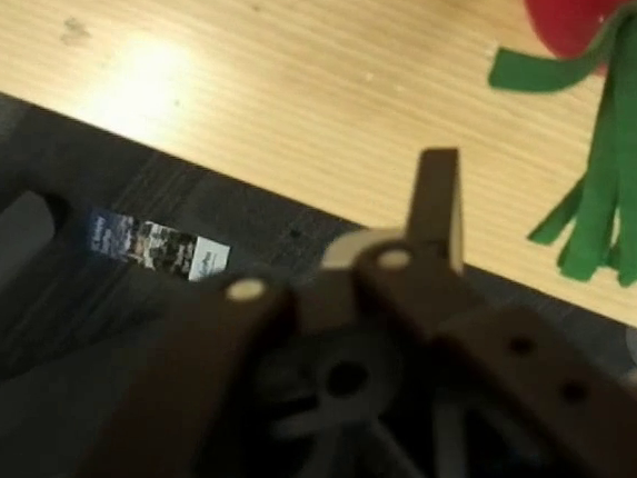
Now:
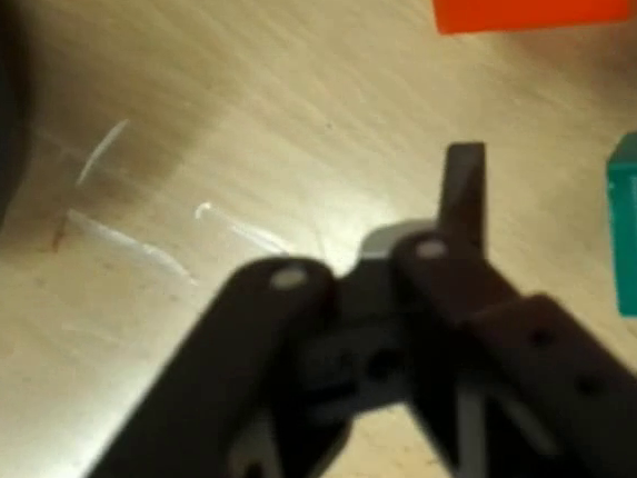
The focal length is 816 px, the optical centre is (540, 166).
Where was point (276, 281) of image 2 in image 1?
on the gripper
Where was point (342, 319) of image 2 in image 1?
on the gripper
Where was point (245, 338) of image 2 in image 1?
on the gripper
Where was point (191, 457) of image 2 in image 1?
on the gripper
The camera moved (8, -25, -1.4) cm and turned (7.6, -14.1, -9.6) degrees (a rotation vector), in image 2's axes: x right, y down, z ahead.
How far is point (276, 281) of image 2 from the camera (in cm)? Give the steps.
Same point in image 1: it moves with the camera, so can't triangulate
Estimated depth ~ 11.1 cm
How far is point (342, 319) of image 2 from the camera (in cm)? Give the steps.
Same point in image 1: it moves with the camera, so can't triangulate
Estimated depth ~ 11.2 cm
